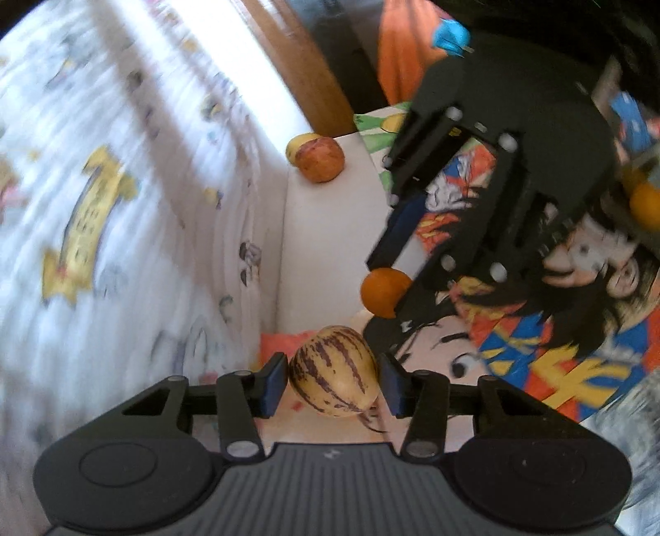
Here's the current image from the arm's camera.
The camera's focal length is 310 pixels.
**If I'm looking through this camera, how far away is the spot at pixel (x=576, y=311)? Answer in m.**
0.137 metres

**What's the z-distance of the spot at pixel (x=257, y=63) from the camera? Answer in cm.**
36.5 centimetres

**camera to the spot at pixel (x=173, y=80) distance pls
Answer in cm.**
17.3 centimetres

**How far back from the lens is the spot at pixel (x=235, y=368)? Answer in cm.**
15.3 centimetres

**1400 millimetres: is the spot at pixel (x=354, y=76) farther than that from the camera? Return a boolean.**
false

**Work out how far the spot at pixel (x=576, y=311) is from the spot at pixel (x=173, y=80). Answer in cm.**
32.1 centimetres

